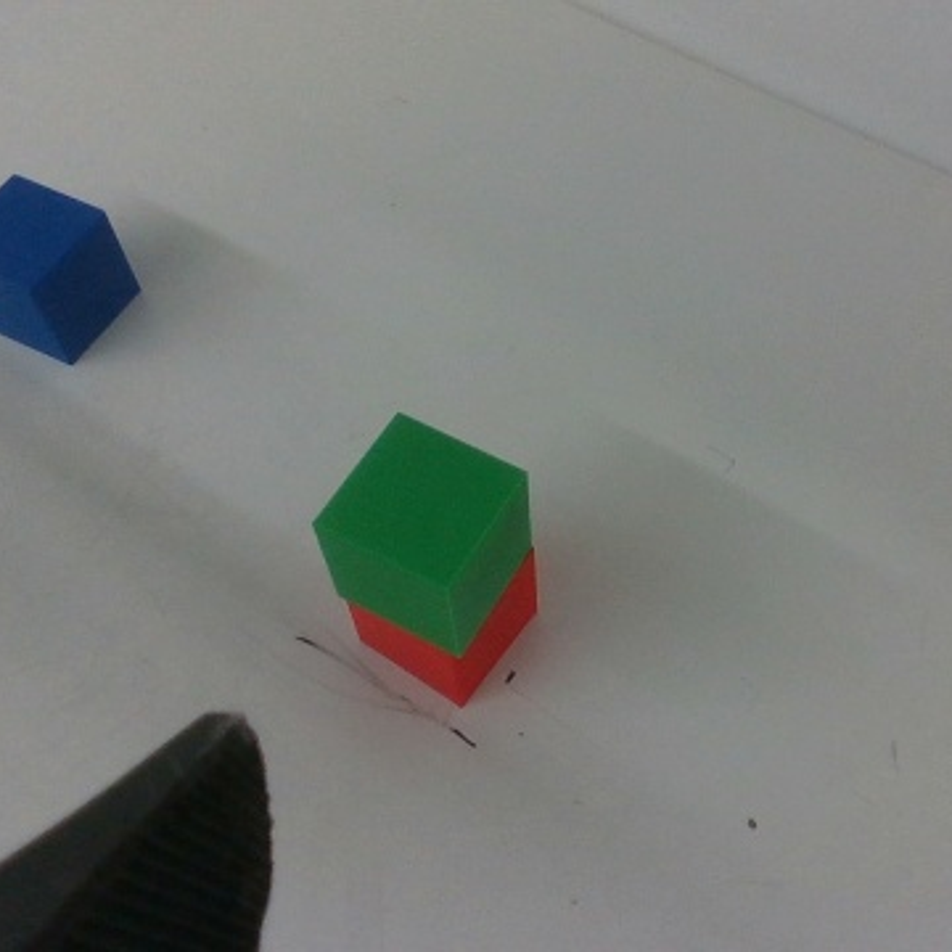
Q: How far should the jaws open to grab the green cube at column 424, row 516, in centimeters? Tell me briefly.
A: Measured across, the green cube at column 424, row 516 comes to 6.6 centimeters.
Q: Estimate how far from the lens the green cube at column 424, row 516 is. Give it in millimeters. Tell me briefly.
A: The depth of the green cube at column 424, row 516 is 381 millimeters.
